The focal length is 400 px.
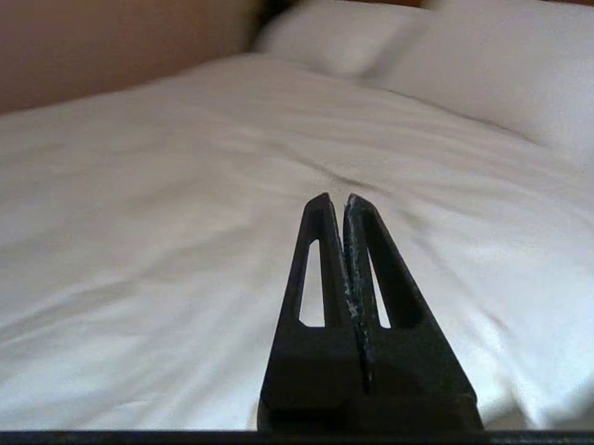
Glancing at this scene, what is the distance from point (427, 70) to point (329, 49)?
40.0 centimetres

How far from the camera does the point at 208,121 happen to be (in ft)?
4.08

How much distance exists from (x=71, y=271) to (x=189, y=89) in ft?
3.11

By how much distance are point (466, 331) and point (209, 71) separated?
1.43 metres

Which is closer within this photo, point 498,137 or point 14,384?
point 14,384

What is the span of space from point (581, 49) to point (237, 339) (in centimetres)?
101.3

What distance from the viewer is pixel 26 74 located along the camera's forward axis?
1.74 m

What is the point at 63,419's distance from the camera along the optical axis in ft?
1.70

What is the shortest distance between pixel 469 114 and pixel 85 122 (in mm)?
1209

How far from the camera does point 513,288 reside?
2.050ft

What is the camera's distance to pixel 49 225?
0.90 meters

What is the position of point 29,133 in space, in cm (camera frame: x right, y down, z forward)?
(-86.4, -28.9, 131.1)

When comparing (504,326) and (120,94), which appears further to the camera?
(120,94)

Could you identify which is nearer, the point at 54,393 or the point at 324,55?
the point at 54,393

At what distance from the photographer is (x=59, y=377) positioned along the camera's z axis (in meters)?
0.56

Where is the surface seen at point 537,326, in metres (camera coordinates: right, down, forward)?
(0.378, 0.164, 0.608)

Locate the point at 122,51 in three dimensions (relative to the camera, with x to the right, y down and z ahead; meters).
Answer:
(-0.830, -0.813, 1.915)

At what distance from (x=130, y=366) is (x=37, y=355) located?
130 millimetres

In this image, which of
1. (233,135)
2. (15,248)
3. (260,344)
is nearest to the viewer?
(260,344)

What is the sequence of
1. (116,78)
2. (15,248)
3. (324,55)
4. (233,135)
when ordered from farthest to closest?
(116,78), (324,55), (233,135), (15,248)

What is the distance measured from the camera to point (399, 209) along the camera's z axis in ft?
2.42

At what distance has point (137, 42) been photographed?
6.326 feet

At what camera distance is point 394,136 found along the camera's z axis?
0.95m
